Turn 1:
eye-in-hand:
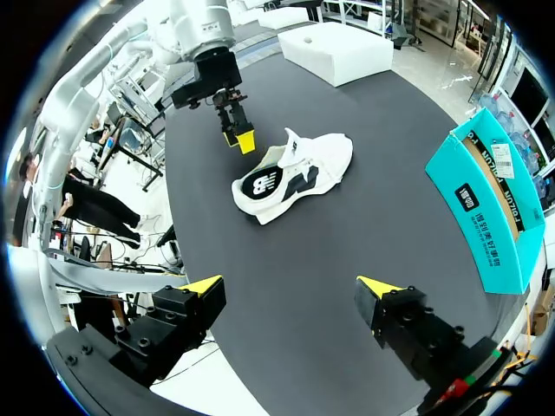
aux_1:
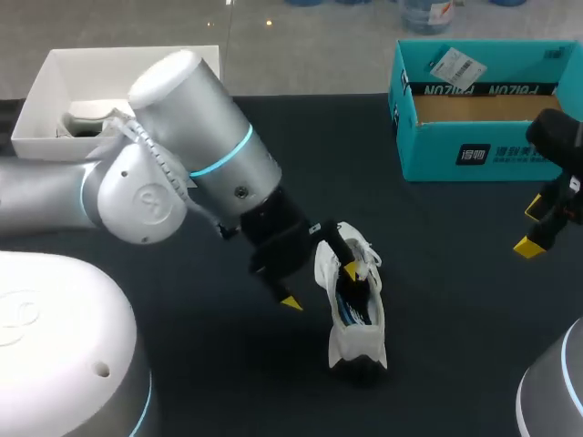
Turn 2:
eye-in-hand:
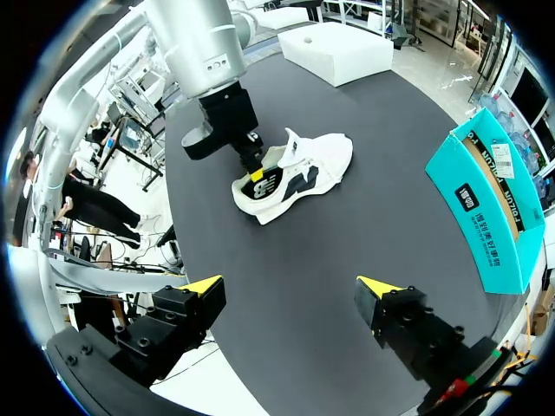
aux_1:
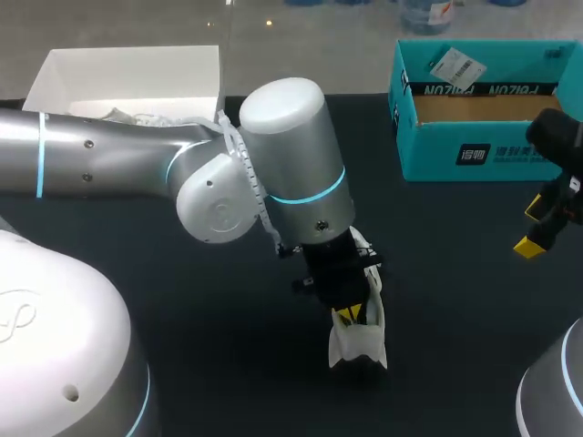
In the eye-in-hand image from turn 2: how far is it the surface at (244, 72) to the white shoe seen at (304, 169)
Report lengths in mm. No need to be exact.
about 216 millimetres
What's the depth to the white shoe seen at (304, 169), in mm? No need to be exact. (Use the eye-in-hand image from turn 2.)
about 349 millimetres
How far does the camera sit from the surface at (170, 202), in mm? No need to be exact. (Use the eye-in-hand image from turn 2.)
about 515 millimetres
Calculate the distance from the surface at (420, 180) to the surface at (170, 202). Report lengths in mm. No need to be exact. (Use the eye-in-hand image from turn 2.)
about 739 millimetres
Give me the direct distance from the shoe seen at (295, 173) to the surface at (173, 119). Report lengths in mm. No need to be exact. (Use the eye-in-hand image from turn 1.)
about 796 millimetres
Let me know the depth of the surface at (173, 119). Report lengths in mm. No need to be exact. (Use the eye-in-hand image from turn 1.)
about 684 millimetres
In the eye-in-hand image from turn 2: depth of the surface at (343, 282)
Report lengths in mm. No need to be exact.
about 345 millimetres
